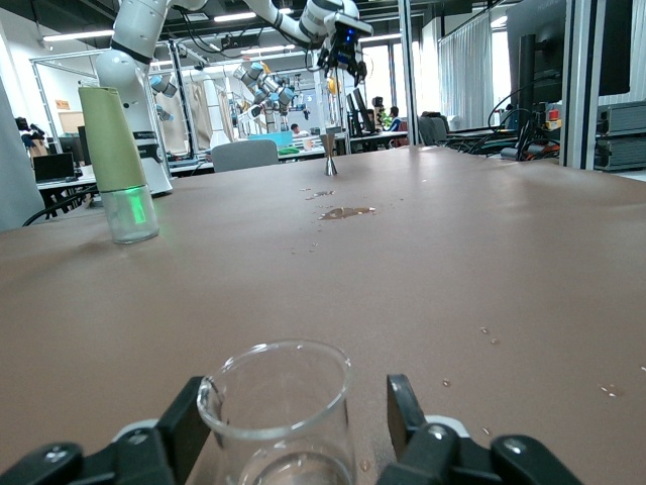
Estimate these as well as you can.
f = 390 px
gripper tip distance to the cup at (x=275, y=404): 2.5 cm
